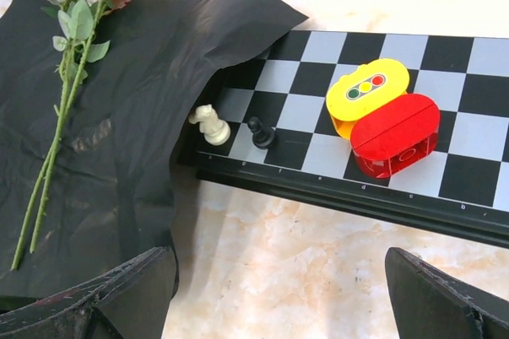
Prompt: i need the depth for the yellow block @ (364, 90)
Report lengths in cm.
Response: roughly 27.0 centimetres

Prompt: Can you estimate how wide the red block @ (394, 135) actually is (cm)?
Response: roughly 6.4 centimetres

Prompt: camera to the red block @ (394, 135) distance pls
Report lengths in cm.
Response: roughly 25.2 centimetres

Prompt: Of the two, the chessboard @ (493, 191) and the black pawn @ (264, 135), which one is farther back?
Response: the black pawn

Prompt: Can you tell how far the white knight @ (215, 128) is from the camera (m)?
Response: roughly 0.321 metres

